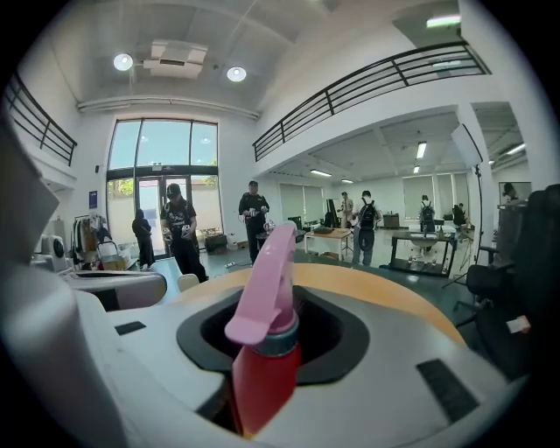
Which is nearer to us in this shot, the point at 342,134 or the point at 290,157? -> the point at 342,134
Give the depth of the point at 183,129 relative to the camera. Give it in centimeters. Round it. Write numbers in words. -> two hundred sixty-two centimetres
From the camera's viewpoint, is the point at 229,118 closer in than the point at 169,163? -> no
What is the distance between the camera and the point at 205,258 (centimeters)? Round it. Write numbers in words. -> two hundred sixty-four centimetres
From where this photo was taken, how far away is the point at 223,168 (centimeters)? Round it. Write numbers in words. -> three hundred twenty centimetres
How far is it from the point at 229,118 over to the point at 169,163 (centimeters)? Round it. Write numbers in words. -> two hundred ten centimetres
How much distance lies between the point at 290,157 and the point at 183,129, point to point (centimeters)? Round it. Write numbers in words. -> three hundred four centimetres
